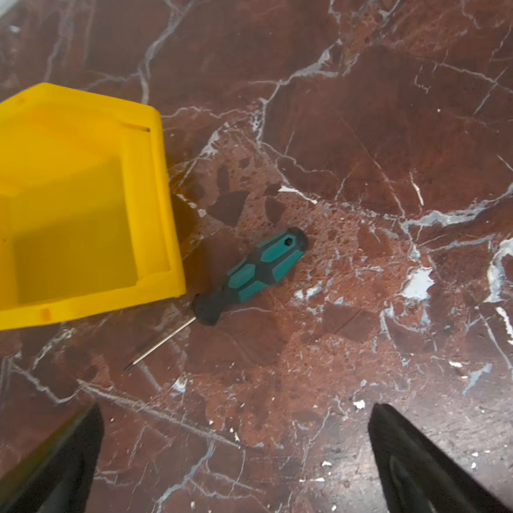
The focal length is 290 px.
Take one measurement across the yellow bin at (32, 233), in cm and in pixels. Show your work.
Actual size ≈ 12.1 cm
Edge pixels: (4, 102), (42, 323)
Size in pixels = √((42 - 4)² + (323 - 102)²) = 224 px
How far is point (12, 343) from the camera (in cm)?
26.0
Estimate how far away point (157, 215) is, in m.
0.19
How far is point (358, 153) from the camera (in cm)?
19.2
